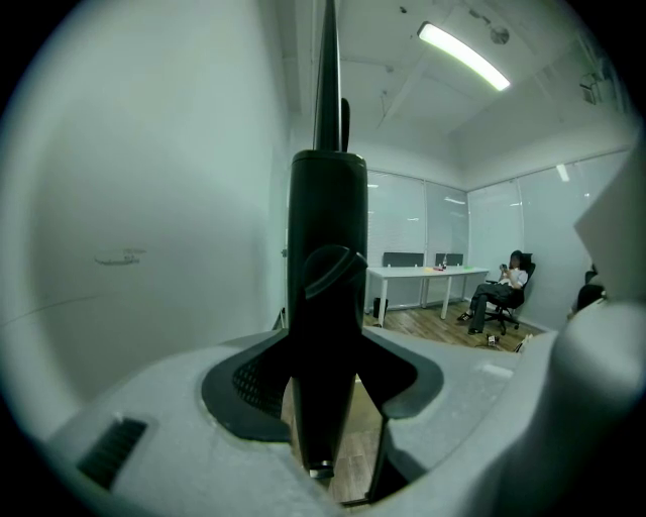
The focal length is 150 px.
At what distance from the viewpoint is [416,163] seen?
2.352 meters

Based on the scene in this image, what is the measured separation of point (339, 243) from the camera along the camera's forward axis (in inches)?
3.06

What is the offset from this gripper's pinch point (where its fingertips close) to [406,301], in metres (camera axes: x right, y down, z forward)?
(1.461, 0.748, 2.363)

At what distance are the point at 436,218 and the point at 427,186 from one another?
636mm

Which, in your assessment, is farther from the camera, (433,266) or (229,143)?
(433,266)

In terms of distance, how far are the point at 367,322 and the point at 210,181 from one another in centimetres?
233.0

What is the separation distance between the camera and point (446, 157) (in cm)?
238.1

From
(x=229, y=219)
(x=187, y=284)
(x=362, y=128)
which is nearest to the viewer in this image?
(x=187, y=284)

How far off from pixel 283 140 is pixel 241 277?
185.2 cm

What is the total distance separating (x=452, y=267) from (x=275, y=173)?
11.003 ft

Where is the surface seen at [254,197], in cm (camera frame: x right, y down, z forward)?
(-53.3, -45.8, 107.4)

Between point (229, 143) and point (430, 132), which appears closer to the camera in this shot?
point (229, 143)

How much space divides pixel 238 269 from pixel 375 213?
2.182 m

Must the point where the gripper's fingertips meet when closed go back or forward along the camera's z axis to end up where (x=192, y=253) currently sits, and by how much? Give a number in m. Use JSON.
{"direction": "forward", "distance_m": 0.373}

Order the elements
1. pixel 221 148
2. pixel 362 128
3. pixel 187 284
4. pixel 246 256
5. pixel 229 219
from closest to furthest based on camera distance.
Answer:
pixel 187 284
pixel 221 148
pixel 229 219
pixel 246 256
pixel 362 128

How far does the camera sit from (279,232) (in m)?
1.897

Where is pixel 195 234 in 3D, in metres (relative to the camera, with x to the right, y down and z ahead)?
(-0.508, -0.087, 0.495)

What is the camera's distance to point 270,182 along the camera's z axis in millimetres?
1391

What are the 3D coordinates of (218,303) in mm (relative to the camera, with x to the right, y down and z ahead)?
(-539, 240, 671)

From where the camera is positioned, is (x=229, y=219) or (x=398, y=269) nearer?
(x=229, y=219)

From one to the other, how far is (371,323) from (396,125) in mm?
3624

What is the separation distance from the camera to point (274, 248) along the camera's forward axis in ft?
5.616

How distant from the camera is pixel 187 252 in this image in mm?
455

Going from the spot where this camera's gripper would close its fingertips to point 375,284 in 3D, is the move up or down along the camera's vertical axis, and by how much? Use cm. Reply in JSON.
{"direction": "down", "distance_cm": 38.1}

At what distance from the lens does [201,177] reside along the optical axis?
477mm

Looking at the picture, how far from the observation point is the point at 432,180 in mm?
2397

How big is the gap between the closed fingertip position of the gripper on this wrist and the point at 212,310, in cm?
76.9
